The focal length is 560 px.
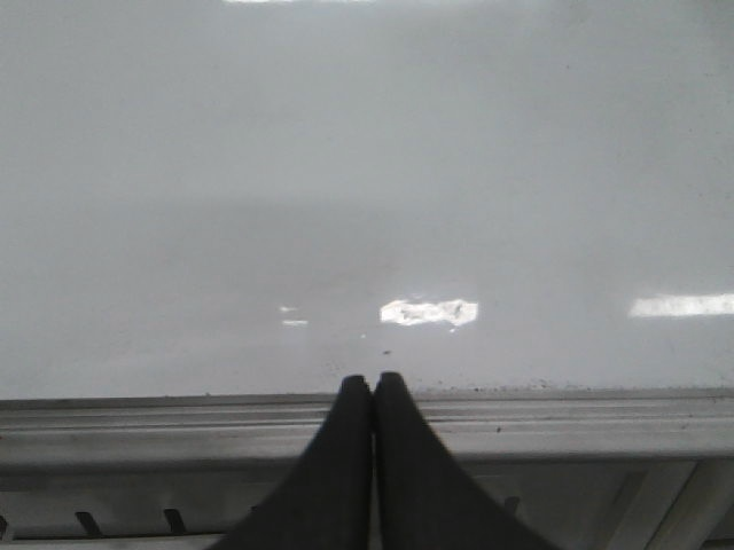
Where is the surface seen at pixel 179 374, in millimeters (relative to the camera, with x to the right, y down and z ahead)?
(-60, 35, 175)

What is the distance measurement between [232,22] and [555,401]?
15.8 centimetres

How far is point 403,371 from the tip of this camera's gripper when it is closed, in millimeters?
58

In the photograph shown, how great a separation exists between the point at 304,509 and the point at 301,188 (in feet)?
0.424

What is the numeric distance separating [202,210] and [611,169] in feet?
0.444

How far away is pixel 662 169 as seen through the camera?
0.611ft

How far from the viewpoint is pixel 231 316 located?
18.2 cm

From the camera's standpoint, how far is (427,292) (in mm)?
183

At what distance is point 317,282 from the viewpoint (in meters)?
0.184

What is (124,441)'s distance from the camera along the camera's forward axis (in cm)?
16.0

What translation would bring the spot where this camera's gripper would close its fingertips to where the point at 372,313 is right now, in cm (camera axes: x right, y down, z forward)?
(-0.1, -1.6, 6.4)

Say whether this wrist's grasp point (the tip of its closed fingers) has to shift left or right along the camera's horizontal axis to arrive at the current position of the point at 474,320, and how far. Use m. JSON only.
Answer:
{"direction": "right", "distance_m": 0.032}

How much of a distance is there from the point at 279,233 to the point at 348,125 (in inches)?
1.67

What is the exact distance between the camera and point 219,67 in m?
0.185

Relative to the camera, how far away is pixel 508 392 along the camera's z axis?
0.170 m

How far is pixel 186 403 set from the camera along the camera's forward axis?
16.7 cm

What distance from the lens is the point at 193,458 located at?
0.163m

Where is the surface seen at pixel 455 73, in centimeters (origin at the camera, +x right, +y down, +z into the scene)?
(2.8, -6.3, 18.7)

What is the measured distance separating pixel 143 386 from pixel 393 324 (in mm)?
80

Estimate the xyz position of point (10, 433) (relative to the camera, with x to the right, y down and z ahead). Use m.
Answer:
(-0.101, 0.048, 0.159)

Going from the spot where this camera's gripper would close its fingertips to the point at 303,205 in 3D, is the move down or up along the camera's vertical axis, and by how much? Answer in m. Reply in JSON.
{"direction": "up", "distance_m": 0.051}

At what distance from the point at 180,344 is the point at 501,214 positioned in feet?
0.368
